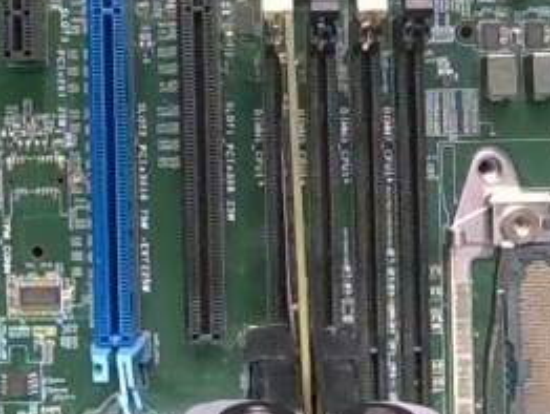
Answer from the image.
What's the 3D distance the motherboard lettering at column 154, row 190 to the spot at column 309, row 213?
Roughly 3.7 cm
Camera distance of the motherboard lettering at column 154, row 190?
Roughly 19.6 cm
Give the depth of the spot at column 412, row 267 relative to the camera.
Roughly 19.8 cm
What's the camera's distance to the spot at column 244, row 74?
Roughly 19.4 cm
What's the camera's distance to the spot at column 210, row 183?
Roughly 19.3 cm
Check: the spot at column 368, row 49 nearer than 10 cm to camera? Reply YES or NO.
NO
